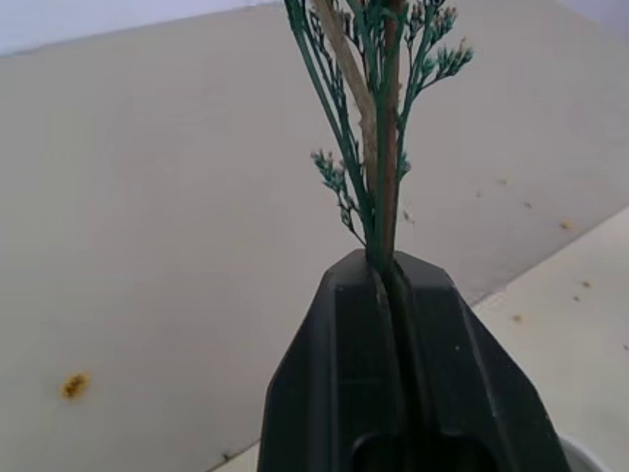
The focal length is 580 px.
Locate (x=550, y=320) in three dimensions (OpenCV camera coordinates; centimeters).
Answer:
(15.1, 5.4, 36.6)

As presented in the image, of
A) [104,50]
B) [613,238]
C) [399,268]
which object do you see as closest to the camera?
[399,268]

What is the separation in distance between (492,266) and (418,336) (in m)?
0.340

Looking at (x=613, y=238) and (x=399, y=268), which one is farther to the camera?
(x=613, y=238)

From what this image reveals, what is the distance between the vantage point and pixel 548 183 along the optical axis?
46.4cm

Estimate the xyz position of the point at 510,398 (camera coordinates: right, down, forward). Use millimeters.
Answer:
(22, 19, 66)

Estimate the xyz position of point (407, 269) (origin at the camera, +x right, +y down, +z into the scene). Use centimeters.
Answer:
(1.4, 0.5, 8.6)

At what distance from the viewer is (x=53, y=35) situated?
491 mm

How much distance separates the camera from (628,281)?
1.304ft

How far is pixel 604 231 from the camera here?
0.432m

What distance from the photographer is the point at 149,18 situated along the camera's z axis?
21.10 inches

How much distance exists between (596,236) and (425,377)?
1.352 ft

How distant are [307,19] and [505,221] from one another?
1.168ft

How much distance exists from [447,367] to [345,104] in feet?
0.164

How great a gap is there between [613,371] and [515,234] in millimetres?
117

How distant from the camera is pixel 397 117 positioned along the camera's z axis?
0.093 meters

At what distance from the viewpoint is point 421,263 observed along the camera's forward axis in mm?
89

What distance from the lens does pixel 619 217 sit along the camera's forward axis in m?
0.445

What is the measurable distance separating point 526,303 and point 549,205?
10.9cm

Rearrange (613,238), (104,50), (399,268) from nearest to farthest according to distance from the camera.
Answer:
1. (399,268)
2. (613,238)
3. (104,50)

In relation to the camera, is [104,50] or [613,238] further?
[104,50]

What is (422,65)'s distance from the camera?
3.95 inches
